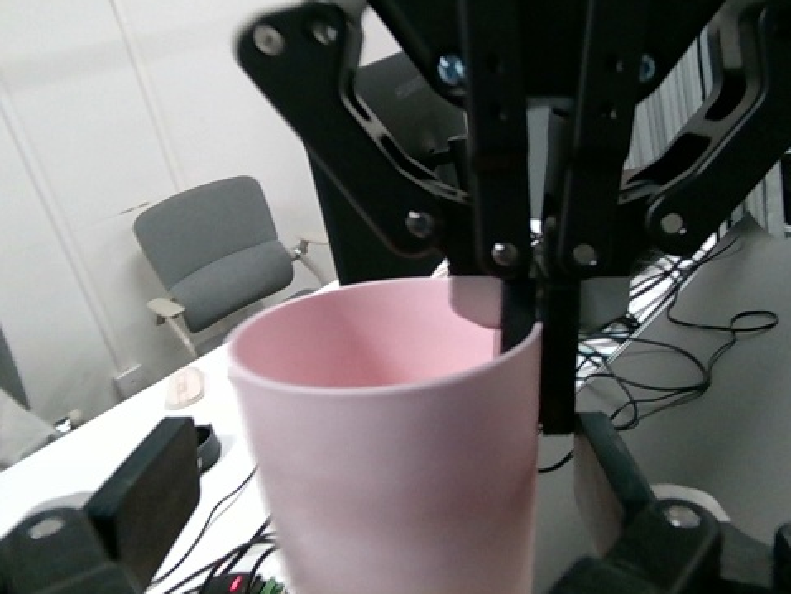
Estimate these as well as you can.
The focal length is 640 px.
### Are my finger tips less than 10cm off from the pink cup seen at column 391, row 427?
yes

